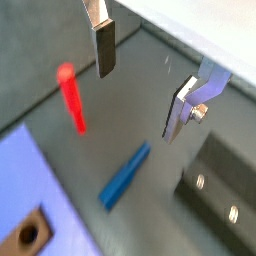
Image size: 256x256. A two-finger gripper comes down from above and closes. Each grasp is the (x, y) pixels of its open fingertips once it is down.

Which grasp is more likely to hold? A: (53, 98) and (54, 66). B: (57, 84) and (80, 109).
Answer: B

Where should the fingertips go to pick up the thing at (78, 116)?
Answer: [[56, 100], [85, 88]]

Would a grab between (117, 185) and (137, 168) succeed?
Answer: No

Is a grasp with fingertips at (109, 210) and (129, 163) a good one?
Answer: No

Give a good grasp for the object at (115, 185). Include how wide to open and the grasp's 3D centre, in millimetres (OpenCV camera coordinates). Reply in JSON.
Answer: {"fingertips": [[119, 165], [136, 187]], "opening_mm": 39, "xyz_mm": [4, 55, 245]}

